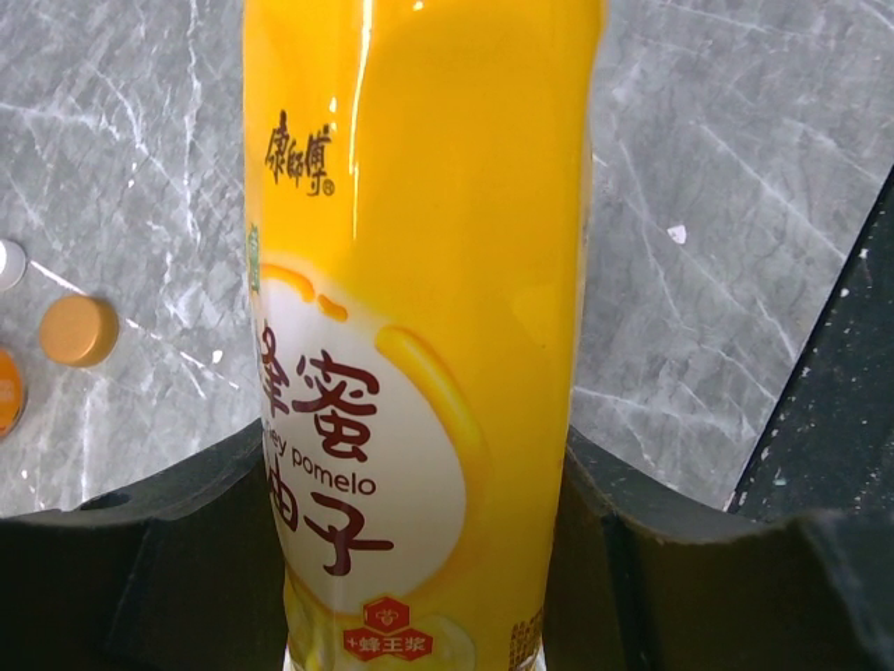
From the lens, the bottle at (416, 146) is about 6 centimetres away.
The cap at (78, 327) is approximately 4 centimetres in width.
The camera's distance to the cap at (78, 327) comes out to 30 centimetres.
